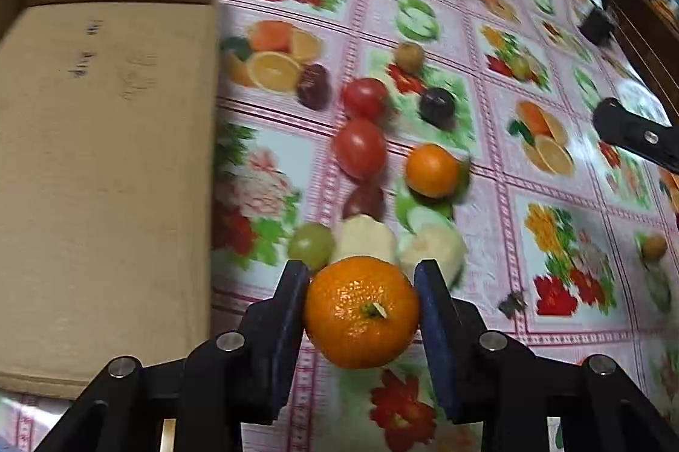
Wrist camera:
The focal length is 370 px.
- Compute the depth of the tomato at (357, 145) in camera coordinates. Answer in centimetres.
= 20.7
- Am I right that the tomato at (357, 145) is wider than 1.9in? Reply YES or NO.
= NO
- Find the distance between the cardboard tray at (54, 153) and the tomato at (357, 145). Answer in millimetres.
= 177
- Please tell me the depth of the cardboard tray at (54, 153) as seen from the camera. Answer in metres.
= 0.157
